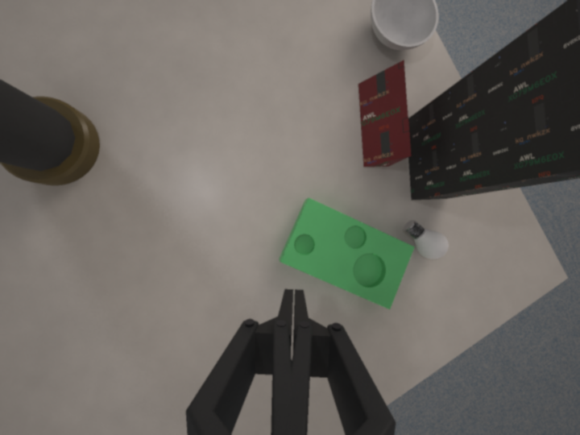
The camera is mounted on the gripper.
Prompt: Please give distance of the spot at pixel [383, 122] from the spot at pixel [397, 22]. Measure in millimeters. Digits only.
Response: 147

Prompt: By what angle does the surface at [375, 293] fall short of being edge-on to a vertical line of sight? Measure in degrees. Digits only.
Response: 90

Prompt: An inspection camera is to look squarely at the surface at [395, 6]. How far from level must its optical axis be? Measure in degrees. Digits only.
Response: 45

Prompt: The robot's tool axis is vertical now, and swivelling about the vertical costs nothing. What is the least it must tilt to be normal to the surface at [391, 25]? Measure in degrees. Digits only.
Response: 0

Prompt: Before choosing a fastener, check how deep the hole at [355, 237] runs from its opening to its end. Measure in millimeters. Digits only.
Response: 6

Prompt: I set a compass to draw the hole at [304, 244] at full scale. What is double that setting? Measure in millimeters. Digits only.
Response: 23

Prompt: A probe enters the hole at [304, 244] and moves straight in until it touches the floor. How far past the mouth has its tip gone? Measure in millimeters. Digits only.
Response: 8

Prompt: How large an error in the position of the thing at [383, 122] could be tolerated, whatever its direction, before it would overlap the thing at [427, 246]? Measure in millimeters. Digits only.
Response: 71

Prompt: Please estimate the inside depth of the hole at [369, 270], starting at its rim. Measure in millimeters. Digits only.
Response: 10

